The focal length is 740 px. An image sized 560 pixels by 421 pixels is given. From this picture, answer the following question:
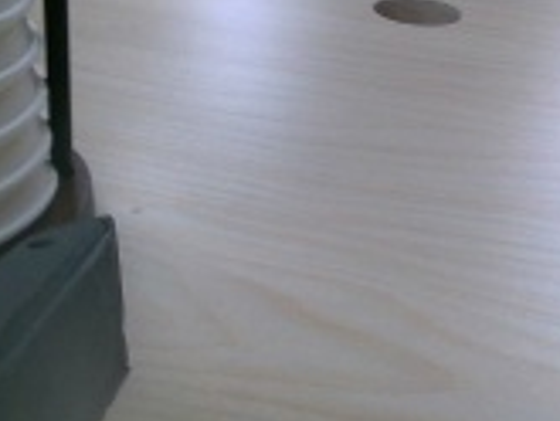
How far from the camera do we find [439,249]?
8.59 inches

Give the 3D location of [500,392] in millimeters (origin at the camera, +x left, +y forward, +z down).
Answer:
(-52, 170, 43)

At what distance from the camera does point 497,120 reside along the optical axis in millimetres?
294

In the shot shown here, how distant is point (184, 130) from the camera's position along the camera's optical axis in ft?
0.92

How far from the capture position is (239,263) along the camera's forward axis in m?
0.21

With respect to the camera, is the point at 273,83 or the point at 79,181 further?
the point at 273,83

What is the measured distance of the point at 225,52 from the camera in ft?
1.14

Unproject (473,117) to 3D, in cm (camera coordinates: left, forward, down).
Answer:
(-7.9, 29.5, -3.8)

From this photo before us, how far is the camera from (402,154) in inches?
10.56

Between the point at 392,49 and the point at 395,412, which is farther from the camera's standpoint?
the point at 392,49

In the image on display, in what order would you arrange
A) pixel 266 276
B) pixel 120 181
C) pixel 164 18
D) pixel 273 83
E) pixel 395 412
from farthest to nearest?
pixel 164 18 → pixel 273 83 → pixel 120 181 → pixel 266 276 → pixel 395 412

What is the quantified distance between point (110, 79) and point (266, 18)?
0.11m

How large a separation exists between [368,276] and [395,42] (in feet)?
0.63

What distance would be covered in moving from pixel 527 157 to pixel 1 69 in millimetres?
182

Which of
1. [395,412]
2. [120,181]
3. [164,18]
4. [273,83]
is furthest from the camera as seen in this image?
[164,18]

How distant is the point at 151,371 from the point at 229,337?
2.1 centimetres

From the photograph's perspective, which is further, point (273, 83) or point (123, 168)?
point (273, 83)

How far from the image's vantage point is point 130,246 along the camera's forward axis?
21.7 centimetres

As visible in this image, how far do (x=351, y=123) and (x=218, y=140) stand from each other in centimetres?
5.3

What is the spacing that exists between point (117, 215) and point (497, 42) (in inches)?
9.06

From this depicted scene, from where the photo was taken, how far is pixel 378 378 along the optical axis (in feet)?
0.57

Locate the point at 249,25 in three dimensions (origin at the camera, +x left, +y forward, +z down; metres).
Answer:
(0.015, 0.381, -0.095)

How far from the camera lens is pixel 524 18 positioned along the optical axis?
40.8cm
